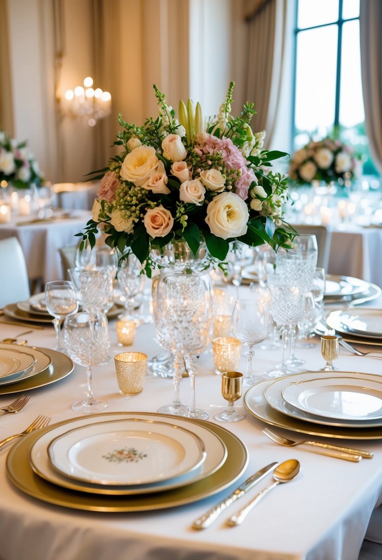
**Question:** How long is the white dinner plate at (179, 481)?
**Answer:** 0.27 meters

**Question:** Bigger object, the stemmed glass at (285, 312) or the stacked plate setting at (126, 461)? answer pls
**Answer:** the stacked plate setting

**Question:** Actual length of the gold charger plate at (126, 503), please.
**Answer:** 0.31 meters

